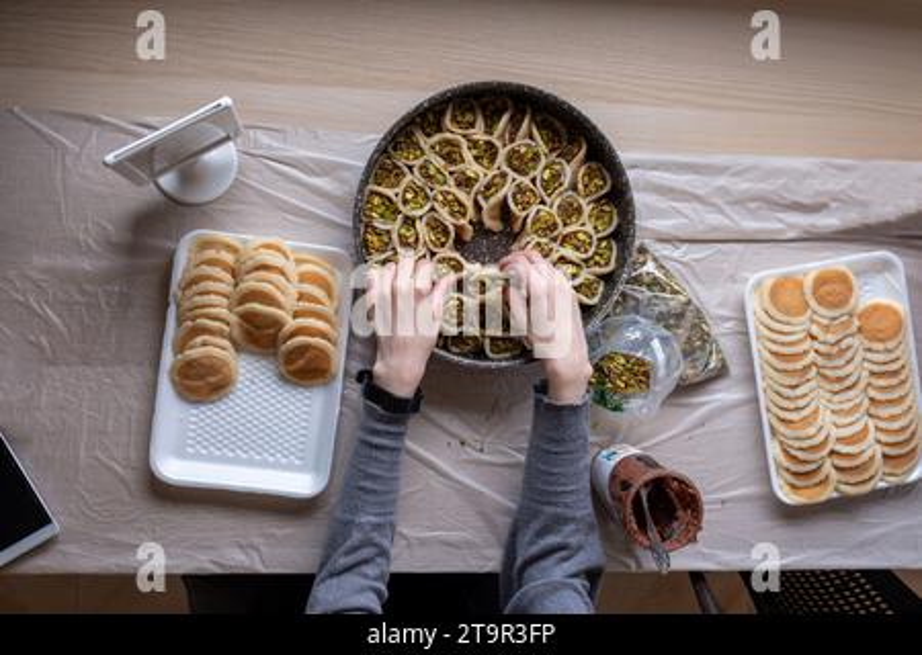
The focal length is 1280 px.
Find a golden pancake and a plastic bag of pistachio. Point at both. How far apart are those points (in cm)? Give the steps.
Golden pancake: pixel (203, 373), depth: about 141.8 cm
Plastic bag of pistachio: pixel (673, 316), depth: about 151.0 cm
Difference in the image plane: about 53.9 cm
Depth difference = 151.0 - 141.8 = 9.2 cm
Total distance = sqrt(difference in the image plane^2 + depth difference^2) = sqrt(53.9^2 + 9.2^2) = 54.7 cm
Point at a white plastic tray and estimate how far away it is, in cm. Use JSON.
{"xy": [250, 414], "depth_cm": 143.9}
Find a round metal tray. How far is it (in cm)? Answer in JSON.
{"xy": [505, 240], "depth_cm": 148.7}
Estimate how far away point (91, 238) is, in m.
1.451
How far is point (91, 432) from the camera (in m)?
1.425
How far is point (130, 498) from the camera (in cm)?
142.3
